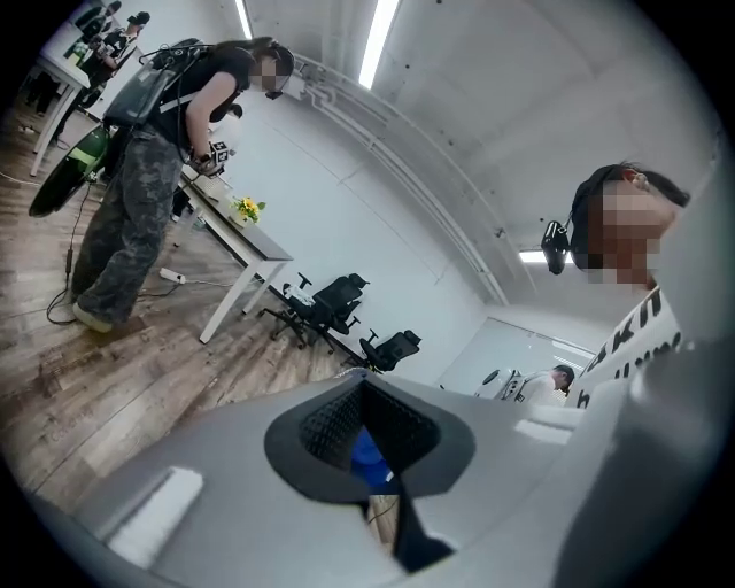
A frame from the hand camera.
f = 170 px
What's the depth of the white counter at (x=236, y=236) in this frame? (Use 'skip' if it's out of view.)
0.79 m.
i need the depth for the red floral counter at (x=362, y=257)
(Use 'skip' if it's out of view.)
skip
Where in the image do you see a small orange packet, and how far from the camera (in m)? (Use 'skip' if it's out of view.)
skip
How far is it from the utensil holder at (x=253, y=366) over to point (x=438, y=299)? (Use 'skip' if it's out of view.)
skip
